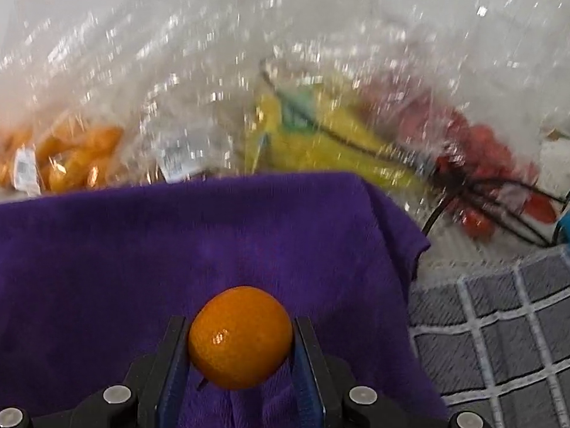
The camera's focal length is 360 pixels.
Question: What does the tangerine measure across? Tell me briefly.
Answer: The tangerine is roughly 33mm across.

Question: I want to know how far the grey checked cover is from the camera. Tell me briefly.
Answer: The grey checked cover appears at a camera distance of 138mm.

